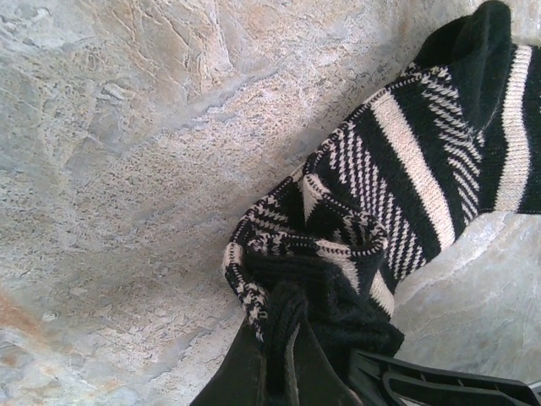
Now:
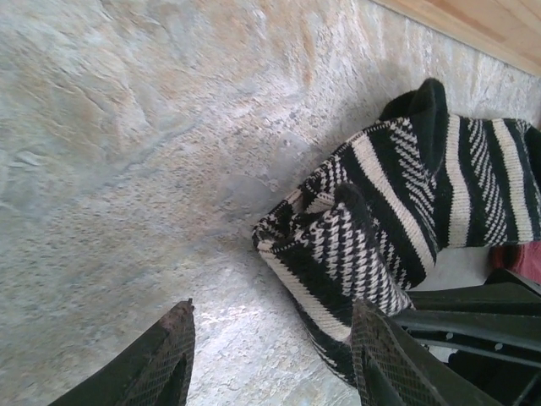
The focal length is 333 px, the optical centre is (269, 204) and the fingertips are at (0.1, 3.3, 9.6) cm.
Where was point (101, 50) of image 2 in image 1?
out of view
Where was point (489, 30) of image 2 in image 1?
out of view
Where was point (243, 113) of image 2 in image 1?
[329, 62]
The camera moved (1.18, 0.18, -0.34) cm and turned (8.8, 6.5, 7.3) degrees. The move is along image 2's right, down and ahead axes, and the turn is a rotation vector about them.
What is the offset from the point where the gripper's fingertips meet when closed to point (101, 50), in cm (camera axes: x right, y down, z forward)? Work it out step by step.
Match in image 1: out of view, so can't triangulate
Estimated depth ≈ 9.8 cm
Right of the camera = (x - centre x) × depth / focal length = (101 - 269) × 9.8 / 333 = -4.9 cm
Down from the camera = (y - centre y) × depth / focal length = (50 - 204) × 9.8 / 333 = -4.5 cm
Offset = (right, down, depth) - fingertips = (-4.9, -4.5, 9.8) - (0.1, 3.3, 9.6) = (-5.0, -7.8, 0.2) cm
Between the fingers? no
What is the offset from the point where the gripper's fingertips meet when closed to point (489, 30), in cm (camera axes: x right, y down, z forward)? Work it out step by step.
Match in image 1: out of view, so can't triangulate
Estimated depth ≈ 17.8 cm
Right of the camera ≈ 11.9 cm
Down from the camera ≈ -9.4 cm
Offset = (right, down, depth) - fingertips = (11.9, -9.4, 17.8) - (0.1, 3.3, 9.6) = (11.8, -12.7, 8.2) cm
Between the fingers? no
